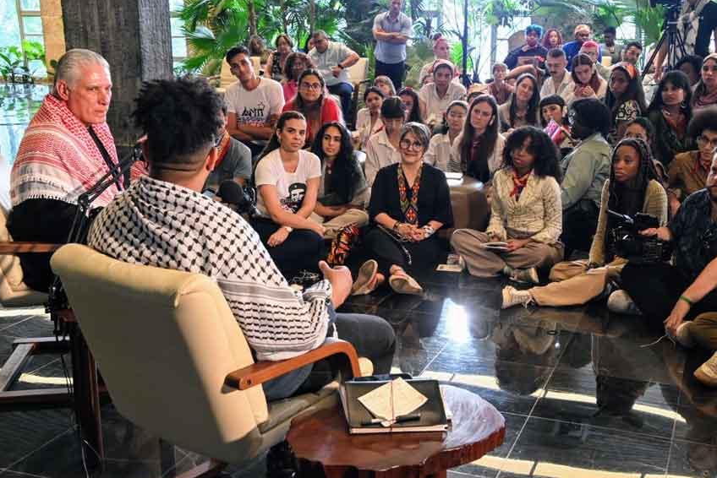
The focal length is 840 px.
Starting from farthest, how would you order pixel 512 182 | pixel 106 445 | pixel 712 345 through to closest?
pixel 512 182
pixel 712 345
pixel 106 445

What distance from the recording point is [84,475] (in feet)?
9.20

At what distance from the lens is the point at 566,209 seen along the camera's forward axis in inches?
215

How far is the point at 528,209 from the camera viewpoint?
5.09 meters

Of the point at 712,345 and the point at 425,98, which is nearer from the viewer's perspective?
the point at 712,345

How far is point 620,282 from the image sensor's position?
14.3 ft

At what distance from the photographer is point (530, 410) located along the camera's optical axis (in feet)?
10.6

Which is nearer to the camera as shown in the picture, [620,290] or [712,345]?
[712,345]

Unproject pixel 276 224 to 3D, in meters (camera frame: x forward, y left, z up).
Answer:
(5.07, 0.49, 0.09)

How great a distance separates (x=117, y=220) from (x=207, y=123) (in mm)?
345

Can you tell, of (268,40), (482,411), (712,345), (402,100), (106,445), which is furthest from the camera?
(268,40)

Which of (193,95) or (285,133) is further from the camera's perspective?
(285,133)

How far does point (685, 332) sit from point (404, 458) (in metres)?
2.42

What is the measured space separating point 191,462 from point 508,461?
1.08m

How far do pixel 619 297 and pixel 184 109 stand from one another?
2892mm

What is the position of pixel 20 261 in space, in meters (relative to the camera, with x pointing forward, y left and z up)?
(3.32, 1.32, -0.09)

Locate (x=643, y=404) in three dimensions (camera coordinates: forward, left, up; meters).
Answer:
(3.28, -1.12, -0.65)

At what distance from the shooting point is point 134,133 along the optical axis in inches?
246

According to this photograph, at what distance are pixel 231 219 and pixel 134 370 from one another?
473 millimetres

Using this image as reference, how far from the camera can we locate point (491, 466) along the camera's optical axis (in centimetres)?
280

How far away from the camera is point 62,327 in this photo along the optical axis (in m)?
2.93

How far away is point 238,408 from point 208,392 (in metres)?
0.09

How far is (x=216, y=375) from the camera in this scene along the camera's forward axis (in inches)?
79.3
